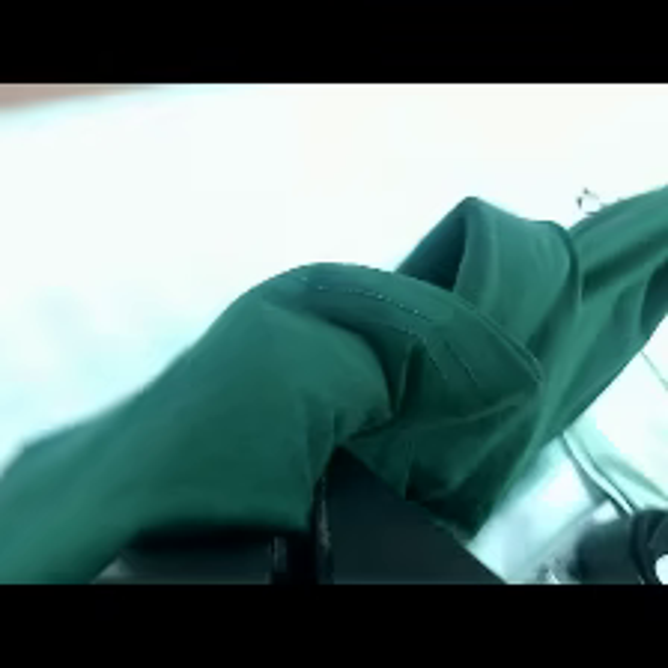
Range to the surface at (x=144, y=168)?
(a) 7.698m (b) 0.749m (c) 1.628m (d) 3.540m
b
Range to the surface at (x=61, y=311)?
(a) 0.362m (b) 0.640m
b
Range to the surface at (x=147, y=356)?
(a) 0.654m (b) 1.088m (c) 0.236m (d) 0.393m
a
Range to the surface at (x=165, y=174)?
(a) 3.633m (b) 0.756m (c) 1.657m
b
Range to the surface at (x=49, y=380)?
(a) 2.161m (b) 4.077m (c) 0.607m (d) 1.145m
c
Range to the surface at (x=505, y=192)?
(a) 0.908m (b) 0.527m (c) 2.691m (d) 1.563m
a
